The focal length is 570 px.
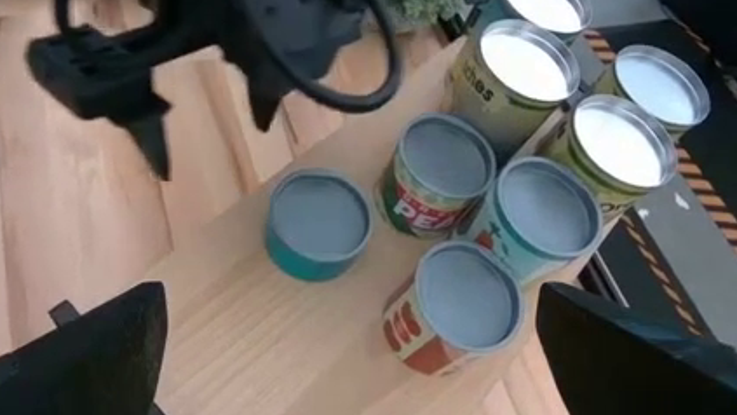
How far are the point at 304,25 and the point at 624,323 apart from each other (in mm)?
205

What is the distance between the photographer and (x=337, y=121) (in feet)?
2.018

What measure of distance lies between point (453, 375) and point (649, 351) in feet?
0.935

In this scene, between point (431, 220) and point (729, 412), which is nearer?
point (729, 412)

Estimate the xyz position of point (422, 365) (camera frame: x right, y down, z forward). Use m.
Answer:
(0.031, 0.093, 0.338)

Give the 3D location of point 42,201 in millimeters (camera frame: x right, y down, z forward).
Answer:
(-292, -5, 474)

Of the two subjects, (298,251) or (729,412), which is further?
(298,251)

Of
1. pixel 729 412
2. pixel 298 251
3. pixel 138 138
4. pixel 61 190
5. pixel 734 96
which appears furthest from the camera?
pixel 734 96

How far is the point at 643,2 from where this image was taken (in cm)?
244.8

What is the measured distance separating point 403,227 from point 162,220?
0.239 m

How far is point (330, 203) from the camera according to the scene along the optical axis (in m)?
0.355

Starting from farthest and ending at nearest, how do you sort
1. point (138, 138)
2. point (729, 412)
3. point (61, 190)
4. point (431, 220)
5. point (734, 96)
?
point (734, 96), point (61, 190), point (431, 220), point (138, 138), point (729, 412)

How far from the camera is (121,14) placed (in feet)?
1.965

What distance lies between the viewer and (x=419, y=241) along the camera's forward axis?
0.394 metres

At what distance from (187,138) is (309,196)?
250mm

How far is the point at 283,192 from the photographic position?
348 millimetres

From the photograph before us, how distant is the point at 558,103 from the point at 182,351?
10.62 inches

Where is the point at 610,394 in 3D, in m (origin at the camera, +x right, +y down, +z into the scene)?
(0.036, 0.029, 0.090)

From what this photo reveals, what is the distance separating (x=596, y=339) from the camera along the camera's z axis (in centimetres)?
9.2

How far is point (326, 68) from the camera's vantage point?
274 millimetres

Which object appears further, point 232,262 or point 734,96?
point 734,96

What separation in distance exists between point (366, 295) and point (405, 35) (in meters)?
0.447

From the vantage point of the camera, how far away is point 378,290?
1.202 feet
